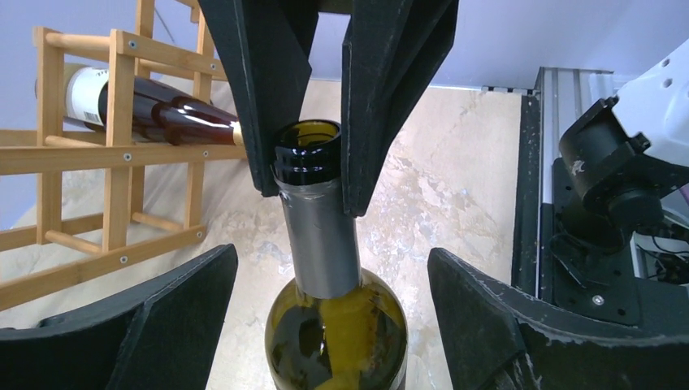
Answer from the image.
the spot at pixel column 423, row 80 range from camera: 12.4 cm
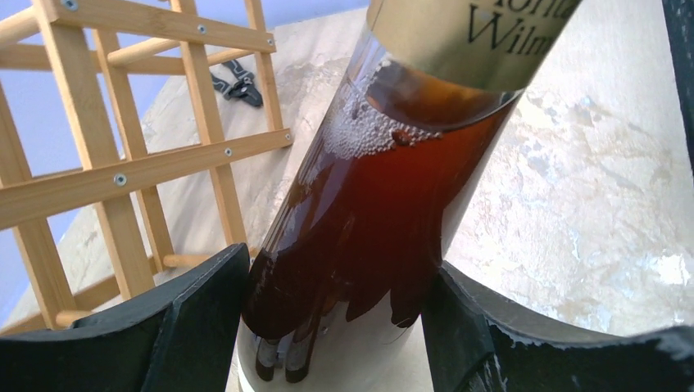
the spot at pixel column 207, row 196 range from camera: 43.1 cm
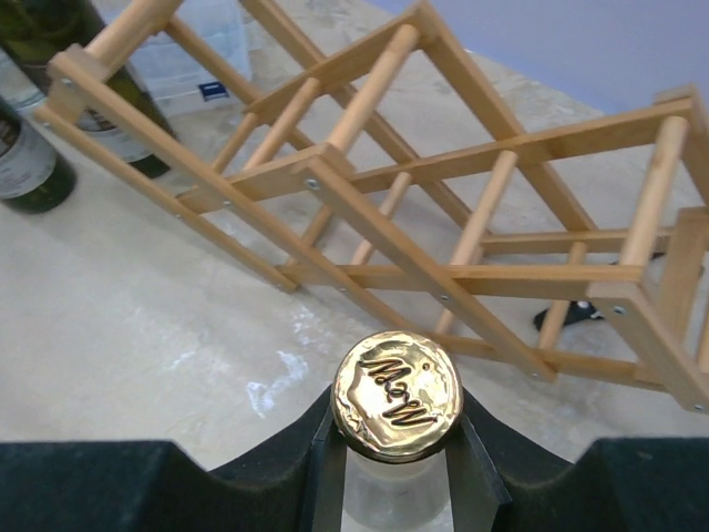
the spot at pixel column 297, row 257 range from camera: 34.8 cm
